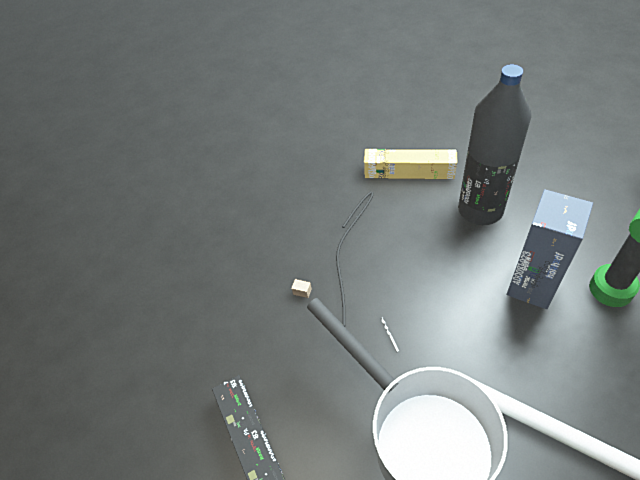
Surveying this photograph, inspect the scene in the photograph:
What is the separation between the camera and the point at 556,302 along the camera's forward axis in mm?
864

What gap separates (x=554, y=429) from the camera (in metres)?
0.717

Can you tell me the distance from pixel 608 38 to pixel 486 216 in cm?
72.1

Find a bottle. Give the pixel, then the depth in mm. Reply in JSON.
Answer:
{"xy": [494, 149], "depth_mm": 829}

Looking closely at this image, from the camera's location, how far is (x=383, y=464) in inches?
25.88

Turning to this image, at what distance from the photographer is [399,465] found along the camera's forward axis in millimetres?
727

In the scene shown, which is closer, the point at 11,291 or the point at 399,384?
the point at 399,384

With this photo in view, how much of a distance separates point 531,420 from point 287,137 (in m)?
0.776

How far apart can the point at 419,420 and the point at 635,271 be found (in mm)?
404

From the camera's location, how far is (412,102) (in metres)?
1.223

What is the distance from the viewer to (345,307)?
0.894 meters

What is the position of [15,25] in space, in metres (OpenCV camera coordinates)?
(-0.991, -0.698, 1.659)

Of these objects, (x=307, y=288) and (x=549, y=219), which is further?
(x=307, y=288)

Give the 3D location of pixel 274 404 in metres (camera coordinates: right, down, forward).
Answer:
(-0.072, 0.259, 0.804)

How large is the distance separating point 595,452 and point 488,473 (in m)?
0.146

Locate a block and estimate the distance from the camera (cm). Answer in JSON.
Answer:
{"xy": [301, 288], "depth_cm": 90.5}

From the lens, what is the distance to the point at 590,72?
1226mm

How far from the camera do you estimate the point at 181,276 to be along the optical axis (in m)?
0.975
